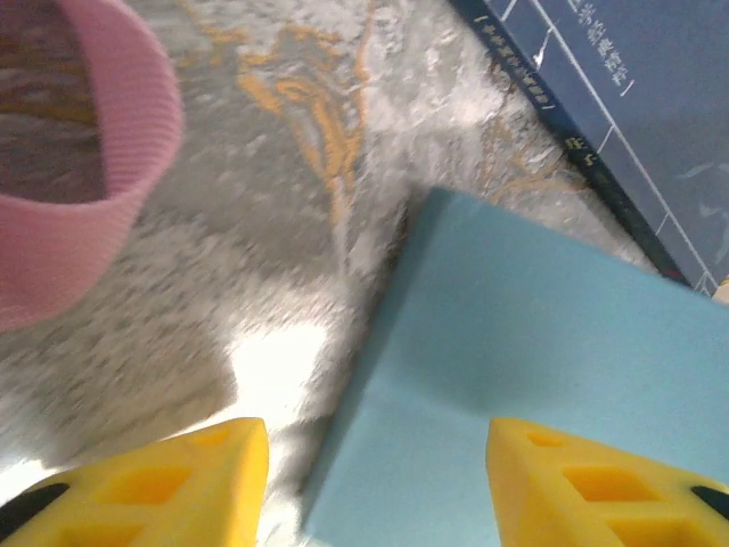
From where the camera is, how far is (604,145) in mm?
121

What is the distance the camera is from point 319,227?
9.8cm

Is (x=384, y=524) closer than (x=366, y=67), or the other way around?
(x=366, y=67)

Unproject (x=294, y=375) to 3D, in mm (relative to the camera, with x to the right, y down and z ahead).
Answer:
(-18, 24, 107)

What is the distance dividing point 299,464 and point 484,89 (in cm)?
10.6

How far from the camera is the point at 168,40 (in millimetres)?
73

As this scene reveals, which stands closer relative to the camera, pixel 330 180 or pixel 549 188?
pixel 330 180

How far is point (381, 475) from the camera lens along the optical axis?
0.11 metres

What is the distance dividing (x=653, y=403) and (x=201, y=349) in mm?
103

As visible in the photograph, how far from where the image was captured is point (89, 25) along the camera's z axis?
0.07 metres

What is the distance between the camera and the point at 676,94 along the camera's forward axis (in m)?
0.12

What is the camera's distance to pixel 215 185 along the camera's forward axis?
84mm

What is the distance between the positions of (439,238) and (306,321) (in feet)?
0.12

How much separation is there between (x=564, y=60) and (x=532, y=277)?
0.171ft

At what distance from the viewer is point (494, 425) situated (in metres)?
0.09

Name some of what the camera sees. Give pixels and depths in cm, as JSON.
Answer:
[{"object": "navy cover", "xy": [615, 91], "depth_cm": 11.6}, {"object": "light blue book", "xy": [513, 375], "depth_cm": 10.4}]

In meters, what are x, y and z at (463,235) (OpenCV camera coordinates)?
(0.021, -0.009, 0.099)

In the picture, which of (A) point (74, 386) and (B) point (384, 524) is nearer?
(A) point (74, 386)
